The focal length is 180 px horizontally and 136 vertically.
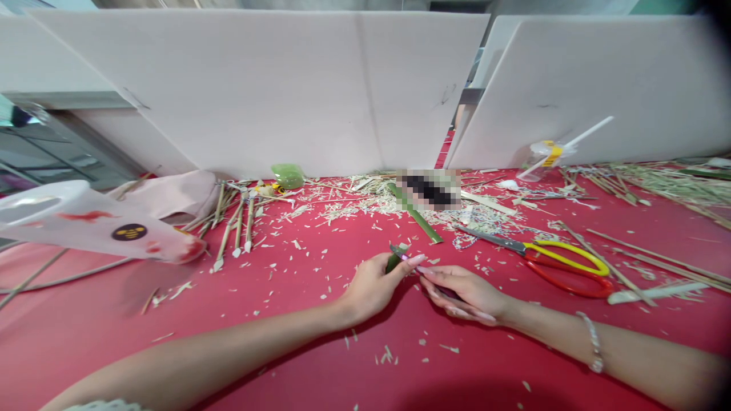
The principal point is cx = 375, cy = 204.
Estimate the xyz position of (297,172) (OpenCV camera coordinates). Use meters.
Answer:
(-0.215, -0.118, 0.496)

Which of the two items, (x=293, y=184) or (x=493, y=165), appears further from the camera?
(x=493, y=165)

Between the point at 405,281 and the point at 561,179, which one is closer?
the point at 405,281

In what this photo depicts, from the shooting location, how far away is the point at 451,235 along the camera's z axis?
0.351 m

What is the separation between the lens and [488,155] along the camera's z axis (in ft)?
1.757

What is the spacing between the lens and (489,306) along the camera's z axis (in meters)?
0.197

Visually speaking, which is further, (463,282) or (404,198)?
(404,198)

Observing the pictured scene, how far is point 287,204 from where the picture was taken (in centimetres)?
43.4

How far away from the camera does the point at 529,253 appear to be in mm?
314

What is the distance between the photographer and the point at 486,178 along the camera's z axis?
544 millimetres

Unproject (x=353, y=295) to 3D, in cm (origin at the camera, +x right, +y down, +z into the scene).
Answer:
(-2.6, 14.1, 21.0)

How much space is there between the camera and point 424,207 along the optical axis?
0.453 m

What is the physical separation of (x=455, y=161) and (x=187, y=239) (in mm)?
666

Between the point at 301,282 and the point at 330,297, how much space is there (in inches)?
2.16

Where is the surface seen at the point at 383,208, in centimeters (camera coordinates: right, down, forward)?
(1.8, 1.3, 42.4)

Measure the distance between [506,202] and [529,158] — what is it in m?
0.237

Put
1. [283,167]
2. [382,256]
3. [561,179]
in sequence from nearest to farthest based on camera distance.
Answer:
[382,256], [283,167], [561,179]

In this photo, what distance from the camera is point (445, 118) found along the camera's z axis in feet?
1.378

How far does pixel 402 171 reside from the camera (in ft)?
1.623

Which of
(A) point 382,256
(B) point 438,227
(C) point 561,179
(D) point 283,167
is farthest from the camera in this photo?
(C) point 561,179

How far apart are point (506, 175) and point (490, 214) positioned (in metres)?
0.265

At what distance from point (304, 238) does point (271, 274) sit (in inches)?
3.60

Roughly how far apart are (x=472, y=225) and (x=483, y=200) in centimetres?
12.0
